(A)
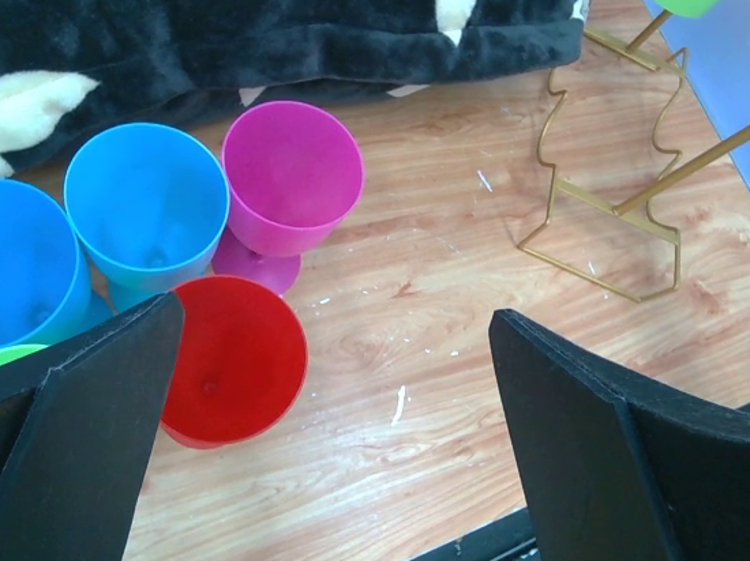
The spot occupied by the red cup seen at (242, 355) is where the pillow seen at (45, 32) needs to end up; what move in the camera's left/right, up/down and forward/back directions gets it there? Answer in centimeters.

10.4 to the right, 18.9 down, 3.9 forward

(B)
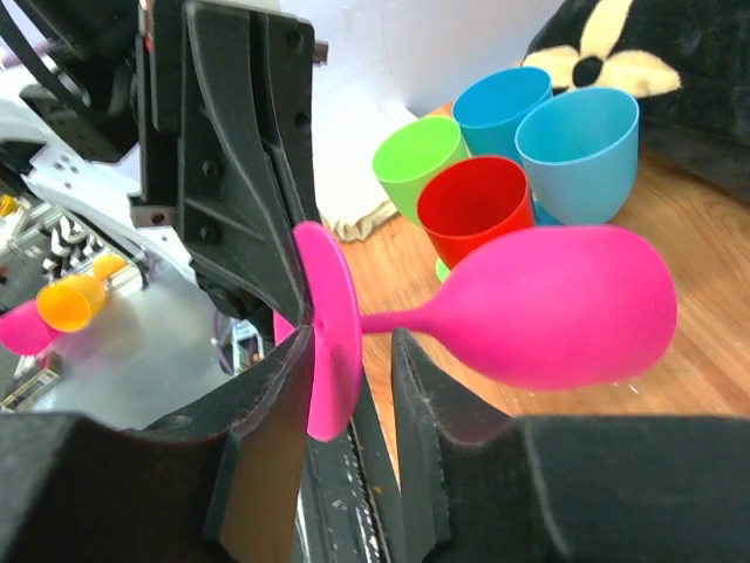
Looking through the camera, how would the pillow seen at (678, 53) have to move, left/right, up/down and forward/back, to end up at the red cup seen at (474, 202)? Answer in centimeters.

15.1 to the left, 11.1 down, 2.7 forward

